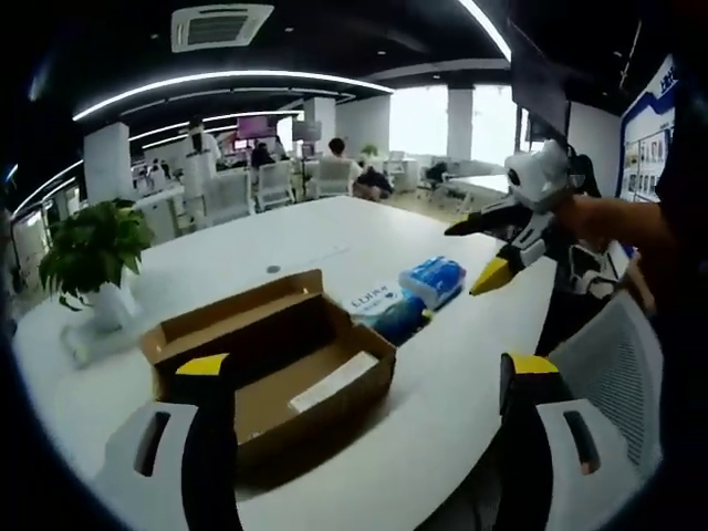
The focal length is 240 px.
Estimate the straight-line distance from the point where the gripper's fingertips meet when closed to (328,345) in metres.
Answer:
0.268

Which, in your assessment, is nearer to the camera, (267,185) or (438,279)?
(438,279)

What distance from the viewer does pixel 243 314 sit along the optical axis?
405 mm

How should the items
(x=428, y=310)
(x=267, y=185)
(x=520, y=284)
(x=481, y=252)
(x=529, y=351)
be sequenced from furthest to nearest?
(x=267, y=185) > (x=481, y=252) > (x=520, y=284) > (x=428, y=310) > (x=529, y=351)

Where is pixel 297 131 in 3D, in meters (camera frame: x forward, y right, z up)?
(3.373, -1.113, 2.065)

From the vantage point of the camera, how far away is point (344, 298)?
19.23 inches

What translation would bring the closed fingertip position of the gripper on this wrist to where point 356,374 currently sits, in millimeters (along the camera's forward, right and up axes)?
(125, -6, -87)

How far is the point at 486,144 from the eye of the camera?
4.030 meters

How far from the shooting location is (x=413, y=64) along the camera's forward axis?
3401mm

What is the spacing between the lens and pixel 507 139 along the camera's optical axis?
145.18 inches

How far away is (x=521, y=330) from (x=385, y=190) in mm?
3806

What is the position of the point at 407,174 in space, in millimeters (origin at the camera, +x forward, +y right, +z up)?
(4676, 908, 1723)

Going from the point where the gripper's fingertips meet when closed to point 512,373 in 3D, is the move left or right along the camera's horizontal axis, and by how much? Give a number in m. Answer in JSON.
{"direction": "right", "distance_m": 0.066}

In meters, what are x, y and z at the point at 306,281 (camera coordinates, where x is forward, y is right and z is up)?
(0.408, -0.102, -0.045)

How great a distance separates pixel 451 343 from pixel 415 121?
579.1 centimetres

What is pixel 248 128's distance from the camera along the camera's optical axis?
267.3 centimetres

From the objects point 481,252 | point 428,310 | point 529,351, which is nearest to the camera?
point 529,351

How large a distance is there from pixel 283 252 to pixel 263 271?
0.371ft

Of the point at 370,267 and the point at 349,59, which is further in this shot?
the point at 349,59

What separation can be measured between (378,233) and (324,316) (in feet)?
1.615

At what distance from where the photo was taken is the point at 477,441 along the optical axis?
201 mm

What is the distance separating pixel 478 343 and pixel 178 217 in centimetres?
363.0

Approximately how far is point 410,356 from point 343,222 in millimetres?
655

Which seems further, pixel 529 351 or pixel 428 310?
pixel 428 310

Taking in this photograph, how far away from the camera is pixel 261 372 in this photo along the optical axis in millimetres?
305

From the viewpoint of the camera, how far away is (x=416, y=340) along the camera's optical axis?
38.0cm

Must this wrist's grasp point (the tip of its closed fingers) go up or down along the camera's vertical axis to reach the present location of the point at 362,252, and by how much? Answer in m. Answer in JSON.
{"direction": "up", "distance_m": 0.060}
